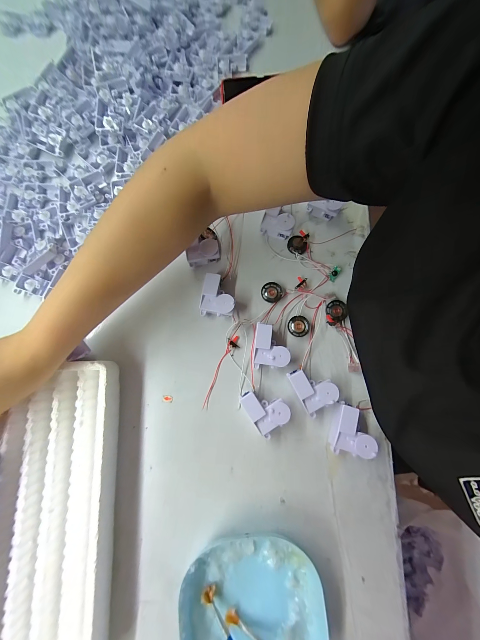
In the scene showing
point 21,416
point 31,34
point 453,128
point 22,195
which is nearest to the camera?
point 453,128

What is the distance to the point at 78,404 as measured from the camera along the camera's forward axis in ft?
0.81

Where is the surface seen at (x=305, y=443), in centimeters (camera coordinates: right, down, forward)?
(7.4, 14.0, 26.2)

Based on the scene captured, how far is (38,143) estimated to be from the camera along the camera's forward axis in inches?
12.90

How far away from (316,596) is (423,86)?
1.326 feet

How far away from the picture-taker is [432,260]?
0.574 ft

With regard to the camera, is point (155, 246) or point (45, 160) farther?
point (45, 160)

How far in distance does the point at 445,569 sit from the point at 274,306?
0.85 meters

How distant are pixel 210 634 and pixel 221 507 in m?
0.11

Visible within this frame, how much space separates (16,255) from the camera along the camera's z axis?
298 millimetres

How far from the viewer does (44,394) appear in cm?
25.5

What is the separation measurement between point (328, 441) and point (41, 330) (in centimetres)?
30.5

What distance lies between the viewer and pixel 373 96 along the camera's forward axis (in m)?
0.13

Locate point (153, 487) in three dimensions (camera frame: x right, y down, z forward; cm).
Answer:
(-9.5, 18.4, 25.3)

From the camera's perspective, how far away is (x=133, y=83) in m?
0.31

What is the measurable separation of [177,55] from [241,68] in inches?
3.75

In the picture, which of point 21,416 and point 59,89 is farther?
point 59,89

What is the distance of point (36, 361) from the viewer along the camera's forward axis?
0.21 m

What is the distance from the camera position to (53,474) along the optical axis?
0.773 ft

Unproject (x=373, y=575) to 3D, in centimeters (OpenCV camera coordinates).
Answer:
(13.7, 26.3, 23.8)

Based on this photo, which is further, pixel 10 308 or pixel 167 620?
pixel 10 308

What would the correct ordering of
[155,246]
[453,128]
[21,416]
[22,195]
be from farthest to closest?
[22,195] → [21,416] → [155,246] → [453,128]

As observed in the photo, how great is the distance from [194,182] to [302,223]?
0.561 feet
